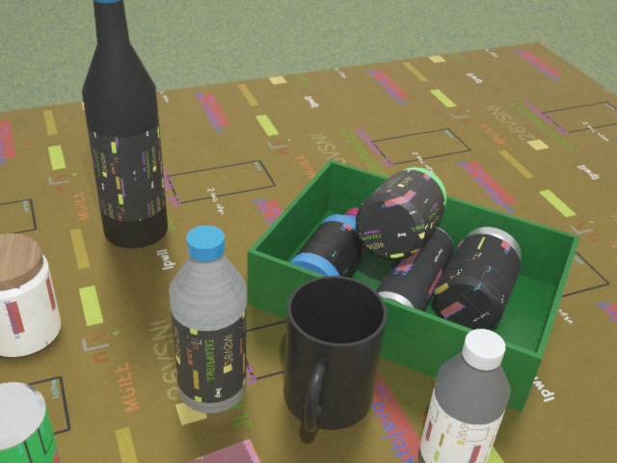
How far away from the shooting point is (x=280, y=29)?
363.6 cm

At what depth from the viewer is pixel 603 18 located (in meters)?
3.98

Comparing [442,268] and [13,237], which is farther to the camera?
[442,268]

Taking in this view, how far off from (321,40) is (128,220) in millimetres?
2896

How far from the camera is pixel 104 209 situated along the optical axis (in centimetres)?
82.3

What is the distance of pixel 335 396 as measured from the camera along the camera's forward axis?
632 mm

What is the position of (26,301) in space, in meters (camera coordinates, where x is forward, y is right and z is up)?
(0.668, -0.260, -0.065)

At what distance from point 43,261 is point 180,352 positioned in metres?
0.17

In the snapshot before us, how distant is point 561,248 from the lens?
79.7 cm

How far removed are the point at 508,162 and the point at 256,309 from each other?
1.528 feet

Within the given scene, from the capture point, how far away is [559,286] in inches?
28.29

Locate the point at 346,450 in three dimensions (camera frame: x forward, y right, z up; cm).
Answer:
(64.4, 3.4, -19.5)

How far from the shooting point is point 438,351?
69.3cm

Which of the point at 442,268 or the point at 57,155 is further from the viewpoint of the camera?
the point at 57,155

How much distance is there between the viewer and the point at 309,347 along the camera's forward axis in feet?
1.98

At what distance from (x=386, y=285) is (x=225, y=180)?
317 mm

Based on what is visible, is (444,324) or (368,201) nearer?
(444,324)
